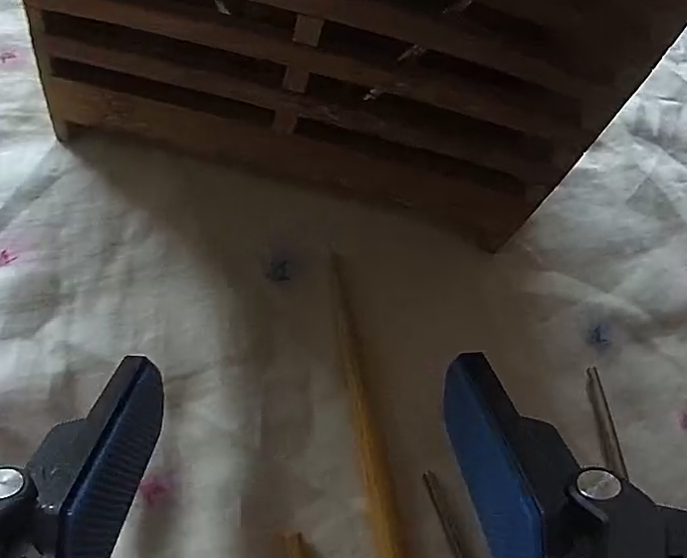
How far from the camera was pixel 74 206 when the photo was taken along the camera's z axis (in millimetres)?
155

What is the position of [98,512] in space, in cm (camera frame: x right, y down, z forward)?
(-3.5, 3.5, 8.1)

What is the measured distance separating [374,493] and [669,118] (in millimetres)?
204

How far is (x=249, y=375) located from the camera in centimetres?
14.7

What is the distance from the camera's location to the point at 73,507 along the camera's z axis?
0.074 metres

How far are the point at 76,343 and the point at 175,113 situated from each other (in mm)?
64

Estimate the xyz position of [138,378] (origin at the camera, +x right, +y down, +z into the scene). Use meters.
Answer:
(-0.037, 0.018, 0.106)

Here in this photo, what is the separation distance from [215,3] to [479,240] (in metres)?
0.103

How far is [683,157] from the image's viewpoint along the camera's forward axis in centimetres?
22.6

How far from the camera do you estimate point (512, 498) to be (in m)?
0.084

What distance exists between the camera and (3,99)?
0.164 m

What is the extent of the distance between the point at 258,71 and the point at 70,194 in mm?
64

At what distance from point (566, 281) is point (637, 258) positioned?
0.113 feet

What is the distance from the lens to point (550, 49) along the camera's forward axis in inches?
4.64

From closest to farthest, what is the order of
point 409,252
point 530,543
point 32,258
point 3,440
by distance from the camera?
point 530,543, point 3,440, point 32,258, point 409,252

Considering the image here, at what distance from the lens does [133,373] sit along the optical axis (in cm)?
10.7

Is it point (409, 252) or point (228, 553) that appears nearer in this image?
point (228, 553)

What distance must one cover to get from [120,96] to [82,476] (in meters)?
0.103

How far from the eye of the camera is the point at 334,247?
16.9cm

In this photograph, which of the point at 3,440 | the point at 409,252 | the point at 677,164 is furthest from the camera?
the point at 677,164

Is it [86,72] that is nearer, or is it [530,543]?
[530,543]

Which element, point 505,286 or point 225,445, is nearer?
point 225,445

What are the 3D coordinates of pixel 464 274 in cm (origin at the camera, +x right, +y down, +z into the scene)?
(3.5, -0.1, 17.6)
